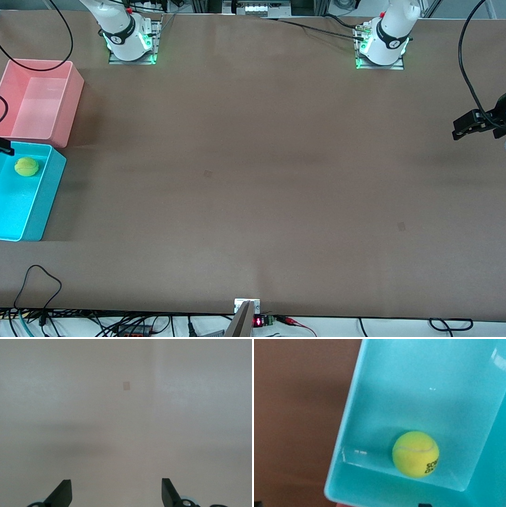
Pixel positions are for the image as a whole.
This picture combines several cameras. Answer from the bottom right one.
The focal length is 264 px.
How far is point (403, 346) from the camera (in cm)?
38.6
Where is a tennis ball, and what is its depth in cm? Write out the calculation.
Position in the image: (416, 454)
Opposite edges: (391, 454), (439, 454)
Size in pixels = 439 - 391 = 48 px
Actual size: about 6.7 cm
Depth = focal length * actual size / size in pixels = 264 * 6.7 / 48 = 36.9 cm
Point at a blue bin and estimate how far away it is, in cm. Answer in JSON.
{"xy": [450, 359], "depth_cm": 39.0}
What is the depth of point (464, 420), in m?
0.412
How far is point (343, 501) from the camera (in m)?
0.336
